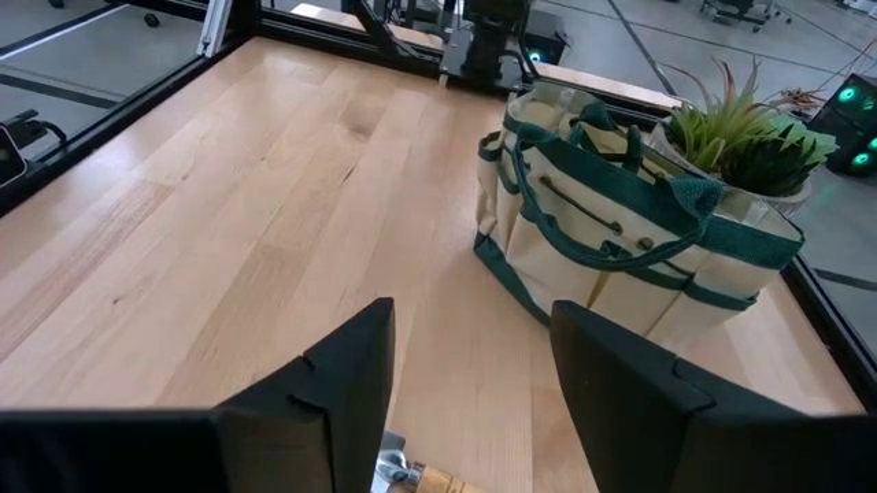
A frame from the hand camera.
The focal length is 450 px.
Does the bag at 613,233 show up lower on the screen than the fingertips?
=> no
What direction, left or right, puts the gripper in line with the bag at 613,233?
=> right
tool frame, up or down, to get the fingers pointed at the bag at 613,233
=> down
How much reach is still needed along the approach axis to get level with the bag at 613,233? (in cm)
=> 16.6
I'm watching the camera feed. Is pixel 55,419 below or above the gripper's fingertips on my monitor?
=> below
